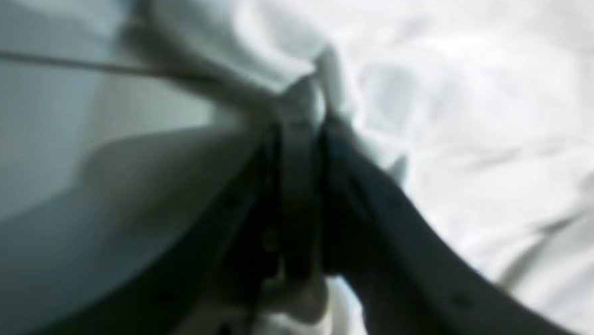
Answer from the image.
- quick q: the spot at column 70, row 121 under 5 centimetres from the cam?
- No
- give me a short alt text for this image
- Blurry close-up of rumpled white fabric beside a grey surface.
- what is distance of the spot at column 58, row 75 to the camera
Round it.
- 9 centimetres
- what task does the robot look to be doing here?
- probably handling or folding cloth
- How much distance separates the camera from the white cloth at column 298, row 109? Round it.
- 11 centimetres
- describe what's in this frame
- A very blurry close-up of crumpled white fabric on the right and a smooth grey surface on the left, with a dark shape in the lower middle.
